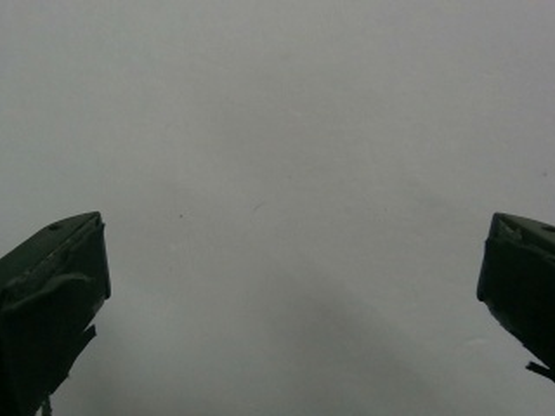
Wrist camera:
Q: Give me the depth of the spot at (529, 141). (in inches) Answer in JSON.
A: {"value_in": 6.9}
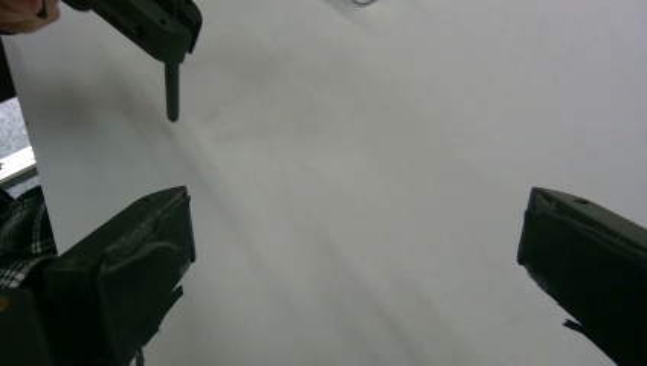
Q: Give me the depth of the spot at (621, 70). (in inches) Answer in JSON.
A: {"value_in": 10.0}
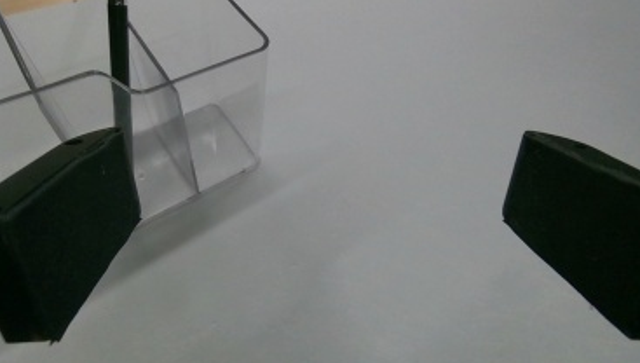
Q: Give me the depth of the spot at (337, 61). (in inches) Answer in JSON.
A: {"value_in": 11.2}
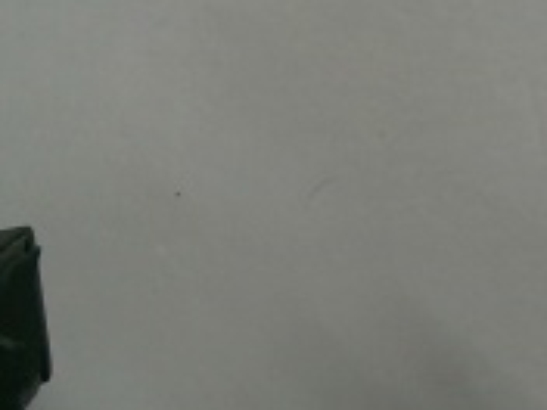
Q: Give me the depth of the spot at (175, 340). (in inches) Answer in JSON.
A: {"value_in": 5.5}
